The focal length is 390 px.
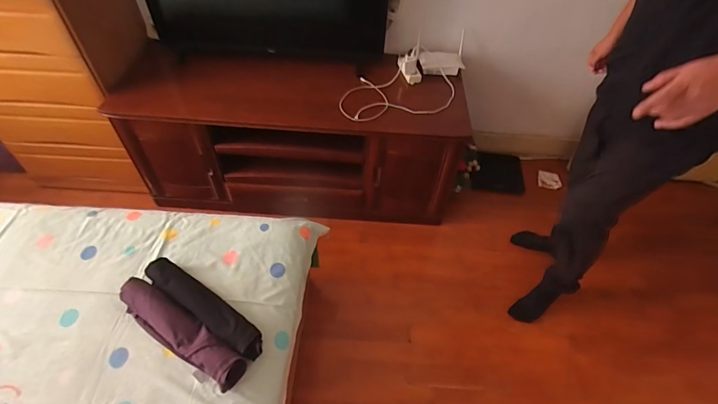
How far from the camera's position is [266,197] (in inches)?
69.84

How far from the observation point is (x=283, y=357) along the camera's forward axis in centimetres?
100.9

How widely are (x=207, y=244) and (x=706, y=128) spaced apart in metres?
1.37

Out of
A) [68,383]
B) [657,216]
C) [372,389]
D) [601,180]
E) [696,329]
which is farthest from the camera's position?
[657,216]

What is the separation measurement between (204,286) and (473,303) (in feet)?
3.45

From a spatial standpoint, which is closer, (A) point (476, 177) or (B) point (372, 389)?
(B) point (372, 389)

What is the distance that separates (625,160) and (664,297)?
918 mm

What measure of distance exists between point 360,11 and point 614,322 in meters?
2.17

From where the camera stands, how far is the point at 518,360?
1.43 metres

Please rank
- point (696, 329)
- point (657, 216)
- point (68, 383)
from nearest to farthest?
1. point (68, 383)
2. point (696, 329)
3. point (657, 216)

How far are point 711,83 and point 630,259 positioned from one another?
1.34 meters

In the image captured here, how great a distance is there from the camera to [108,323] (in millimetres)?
1007

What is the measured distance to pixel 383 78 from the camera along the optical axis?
159.8 cm

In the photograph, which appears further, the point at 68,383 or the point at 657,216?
the point at 657,216

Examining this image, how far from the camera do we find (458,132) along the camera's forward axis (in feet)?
4.54

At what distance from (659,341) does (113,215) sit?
206.4cm

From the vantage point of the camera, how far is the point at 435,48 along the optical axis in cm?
163.3

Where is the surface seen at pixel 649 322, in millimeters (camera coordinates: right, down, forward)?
(1183, 492, 1574)

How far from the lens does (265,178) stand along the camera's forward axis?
172.8 centimetres

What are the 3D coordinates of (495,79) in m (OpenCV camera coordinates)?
(0.633, -0.570, 1.791)

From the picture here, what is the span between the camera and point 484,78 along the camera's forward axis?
1787 mm

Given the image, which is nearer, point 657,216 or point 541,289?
point 541,289

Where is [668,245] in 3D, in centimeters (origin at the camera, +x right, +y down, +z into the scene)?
(143.2, 20.1, 178.9)
